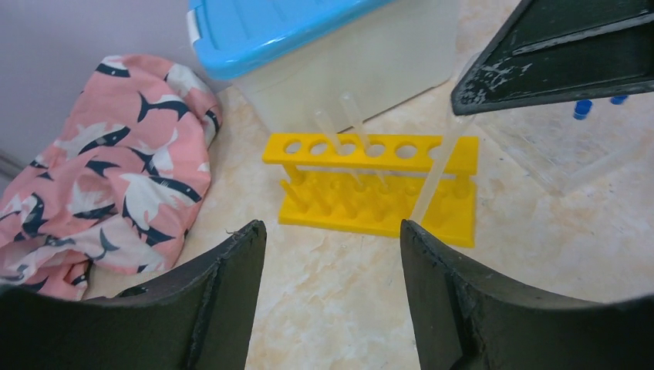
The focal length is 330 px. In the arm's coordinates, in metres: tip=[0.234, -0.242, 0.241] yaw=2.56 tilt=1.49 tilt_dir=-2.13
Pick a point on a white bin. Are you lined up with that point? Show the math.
White bin: pixel (303, 52)
Where the gripper would land, going straight down: (395, 333)
Offset right in the picture ≈ -0.051 m
Offset up in the picture ≈ 0.252 m
Picture right, in the arm's axes = (cos(yaw), sin(yaw)) = (cos(2.56), sin(2.56)) = (-0.836, 0.549)
Picture up, in the arm's axes = (-sin(yaw), cos(yaw)) = (-0.549, -0.836)
Move = offset right × picture right + offset up × picture up = -0.051 × (-0.836, 0.549) + 0.252 × (-0.549, -0.836) = (-0.096, -0.239) m
New position = tip + move = (0.234, -0.242) + (-0.096, -0.239) = (0.138, -0.481) m
Length of the move = √((-0.096)² + (-0.239)²) = 0.258 m
Lined up (within 0.02 m)? 0.258 ≥ 0.02, so no
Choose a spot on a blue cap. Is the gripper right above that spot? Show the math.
Blue cap: pixel (253, 30)
Where the gripper would land, going straight down: (395, 333)
Offset right in the picture ≈ -0.102 m
Offset up in the picture ≈ 0.277 m
Picture right, in the arm's axes = (cos(yaw), sin(yaw)) = (cos(2.56), sin(2.56)) = (-0.836, 0.549)
Picture up, in the arm's axes = (-sin(yaw), cos(yaw)) = (-0.549, -0.836)
Move = offset right × picture right + offset up × picture up = -0.102 × (-0.836, 0.549) + 0.277 × (-0.549, -0.836) = (-0.067, -0.288) m
New position = tip + move = (0.234, -0.242) + (-0.067, -0.288) = (0.167, -0.530) m
Length of the move = √((-0.067)² + (-0.288)²) = 0.296 m
Lined up (within 0.02 m)? 0.296 ≥ 0.02, so no
